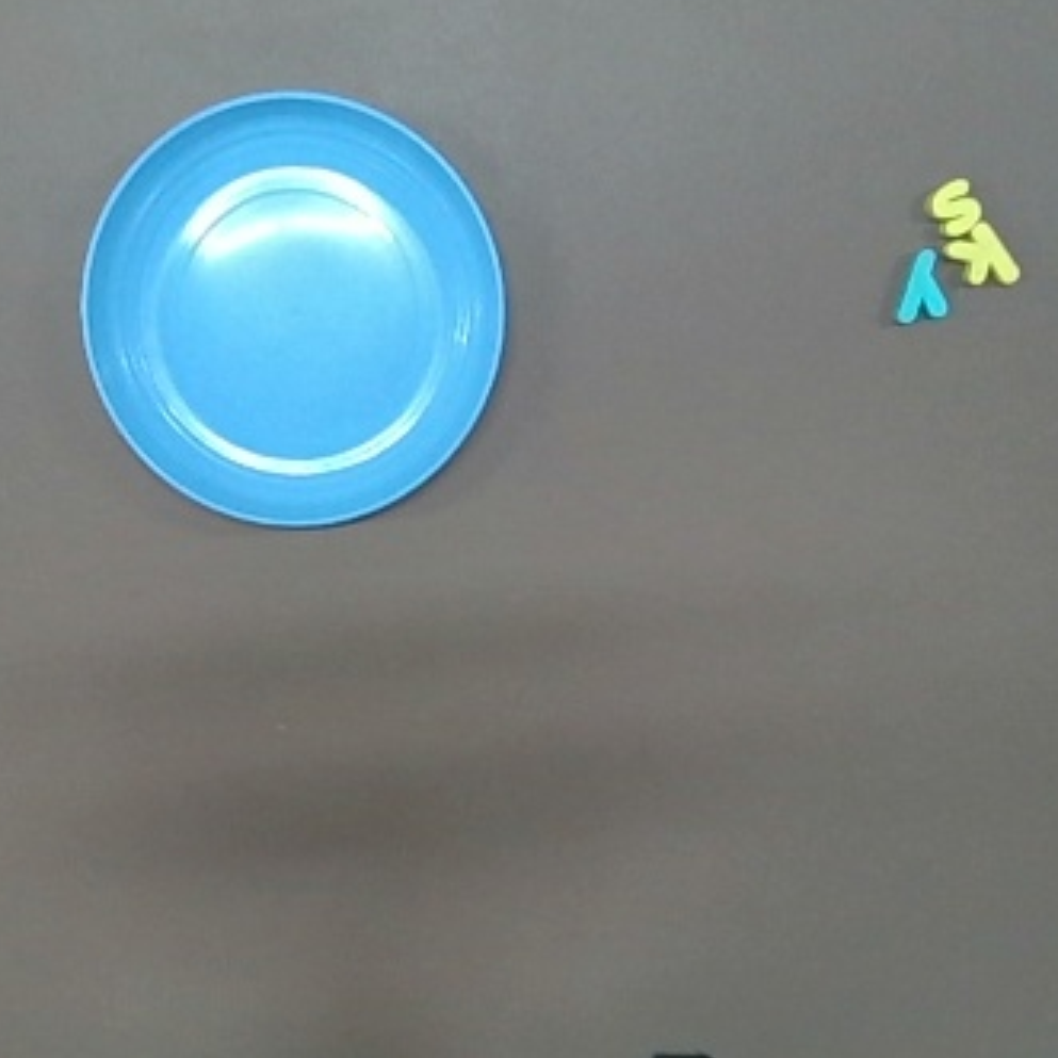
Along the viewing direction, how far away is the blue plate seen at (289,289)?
About 59.1 centimetres from the camera.

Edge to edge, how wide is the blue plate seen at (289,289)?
About 19.6 centimetres across.

